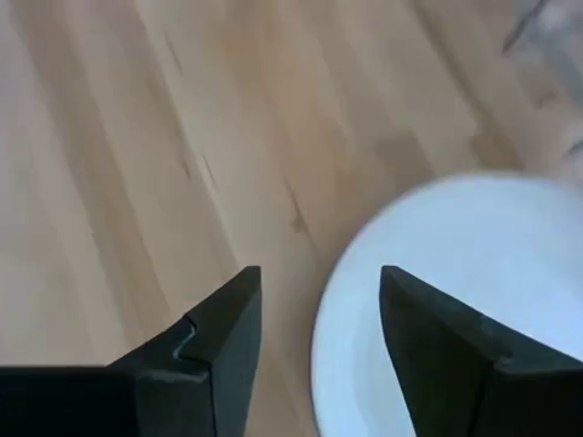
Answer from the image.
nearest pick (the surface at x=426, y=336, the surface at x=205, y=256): surface at x=426, y=336
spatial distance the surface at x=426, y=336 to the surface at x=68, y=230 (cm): 21.5
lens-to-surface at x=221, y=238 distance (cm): 22.7
